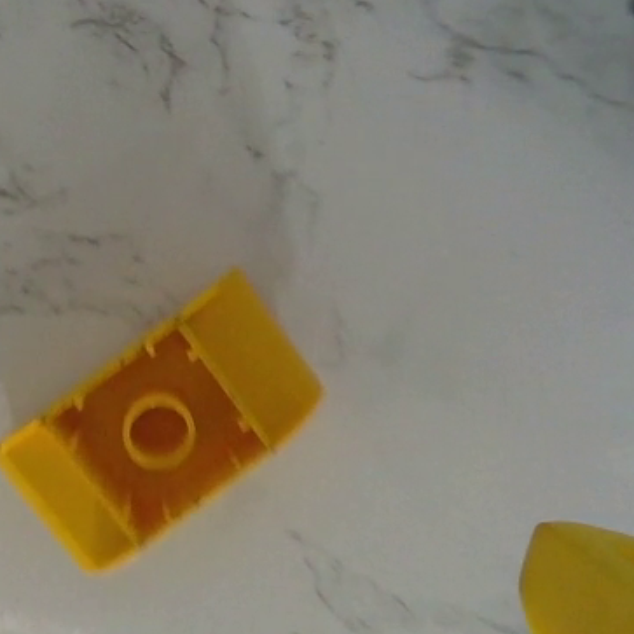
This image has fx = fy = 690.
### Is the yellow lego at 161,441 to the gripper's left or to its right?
Left.

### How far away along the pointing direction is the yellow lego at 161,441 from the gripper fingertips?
34 millimeters.

